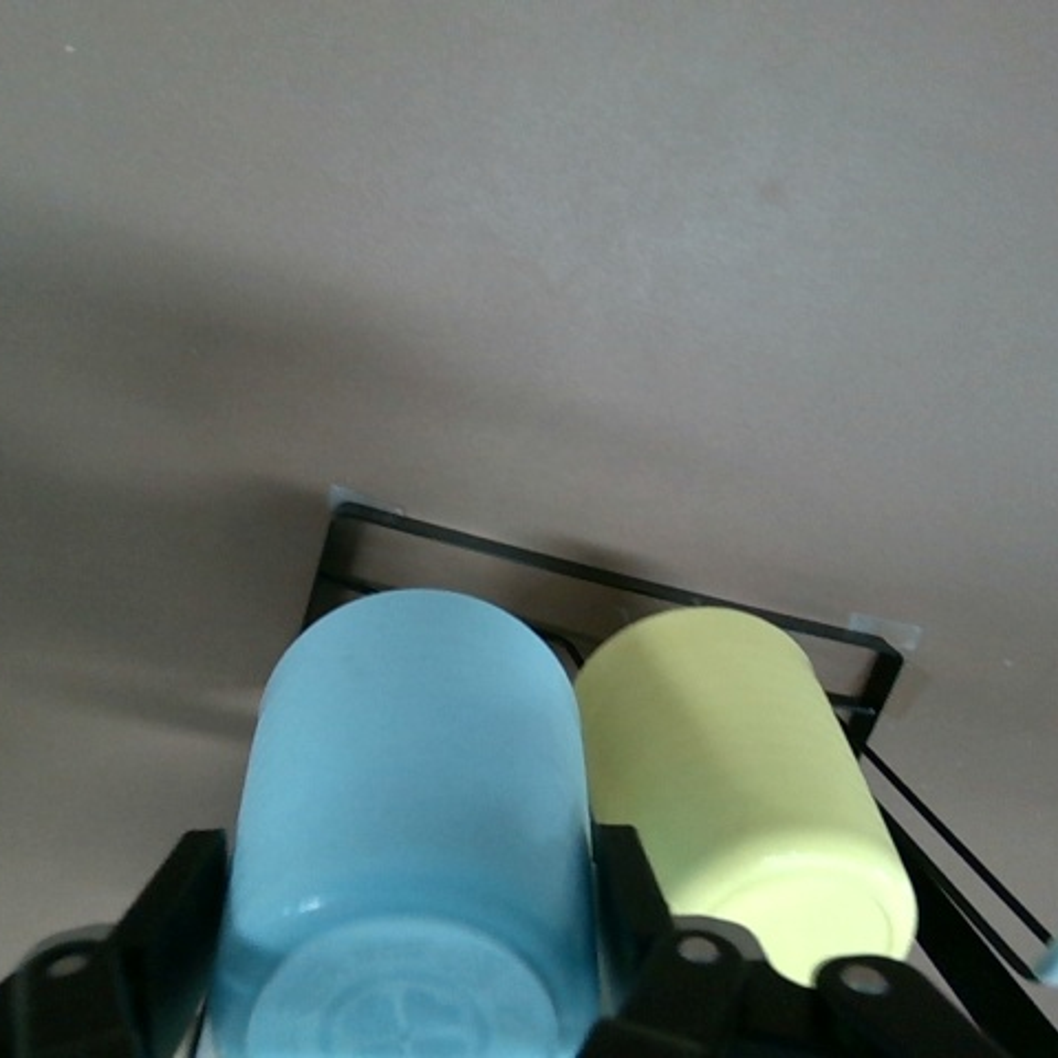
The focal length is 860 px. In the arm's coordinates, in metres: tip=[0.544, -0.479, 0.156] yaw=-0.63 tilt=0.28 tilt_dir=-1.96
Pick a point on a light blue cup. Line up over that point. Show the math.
Light blue cup: at (408, 904)
Going straight down, the gripper lands at: (408, 554)
Offset right in the image ≈ -0.001 m
Offset up in the image ≈ 0.028 m, after correcting for the viewing angle (in raw pixels, the point is below the landing spot)
Image right, in the arm's axes = (cos(yaw), sin(yaw)) = (cos(-0.63), sin(-0.63)) = (0.808, -0.589)
Image up, in the arm's axes = (-sin(yaw), cos(yaw)) = (0.589, 0.808)
Move = offset right · image right + offset up · image up = -0.001 · (0.808, -0.589) + 0.028 · (0.589, 0.808) = (0.016, 0.023) m
New position = tip + move = (0.544, -0.479) + (0.016, 0.023) = (0.560, -0.456) m
Distance to move = √(0.016² + 0.023²) = 0.028 m
Lined up before moving (within 0.02 m)? 0.028 ≥ 0.02, so no
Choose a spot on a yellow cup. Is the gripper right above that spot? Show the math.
Yellow cup: at (717, 750)
Going straight down, the gripper lands at: (408, 554)
Offset right in the image ≈ 0.078 m
Offset up in the image ≈ -0.011 m
Image right, in the arm's axes = (cos(yaw), sin(yaw)) = (cos(-0.63), sin(-0.63)) = (0.808, -0.589)
Image up, in the arm's axes = (-sin(yaw), cos(yaw)) = (0.589, 0.808)
Move = offset right · image right + offset up · image up = 0.078 · (0.808, -0.589) + (-0.011) · (0.589, 0.808) = (0.057, -0.055) m
New position = tip + move = (0.544, -0.479) + (0.057, -0.055) = (0.601, -0.534) m
Distance to move = √(0.057² + (-0.055)²) = 0.079 m
Lined up (within 0.02 m)? 0.079 ≥ 0.02, so no
